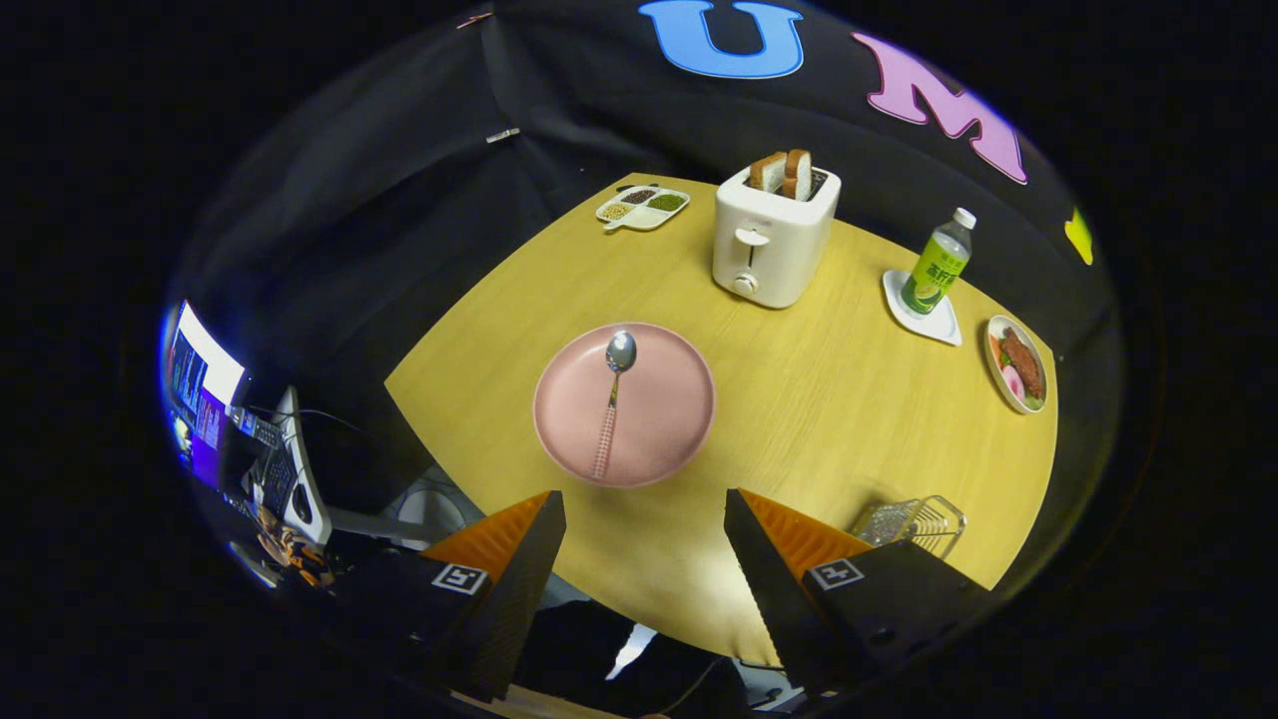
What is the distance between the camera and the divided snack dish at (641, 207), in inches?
23.1in

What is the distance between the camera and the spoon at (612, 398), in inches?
14.4in

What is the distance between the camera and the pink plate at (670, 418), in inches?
13.5in

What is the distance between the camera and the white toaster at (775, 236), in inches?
11.9in

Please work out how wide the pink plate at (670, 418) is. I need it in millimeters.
205mm

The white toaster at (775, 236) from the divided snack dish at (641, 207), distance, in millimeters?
389mm

